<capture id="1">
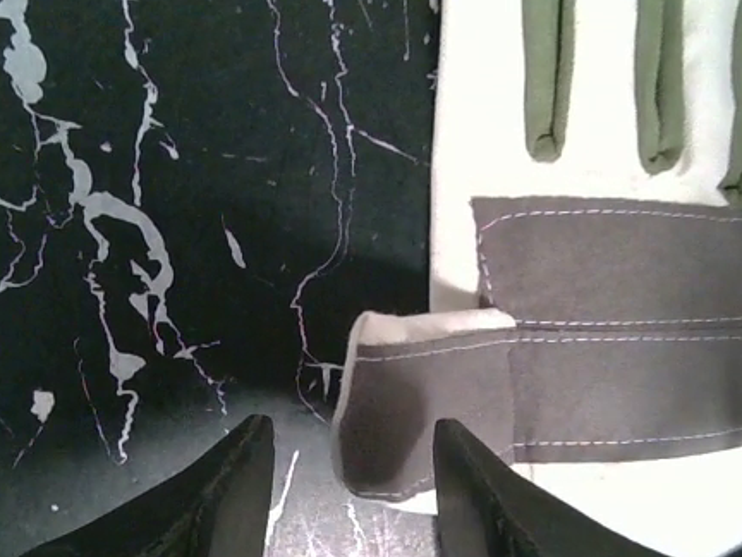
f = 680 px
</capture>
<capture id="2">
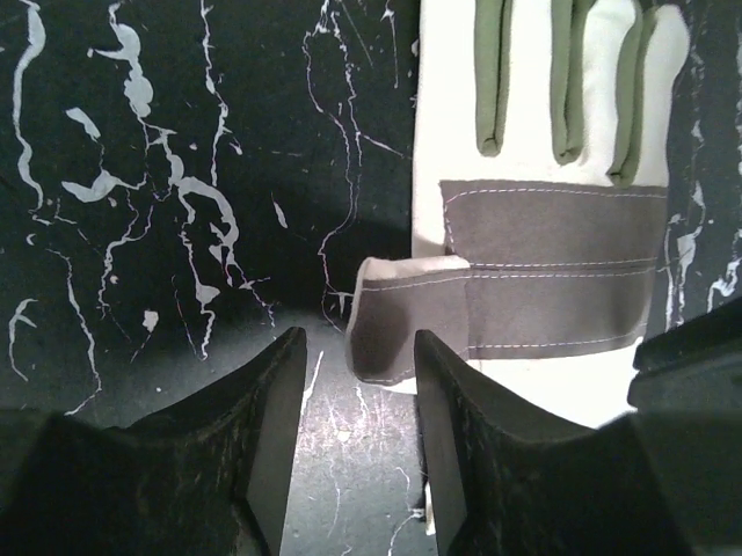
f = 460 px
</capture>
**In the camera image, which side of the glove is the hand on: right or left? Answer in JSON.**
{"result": "left"}

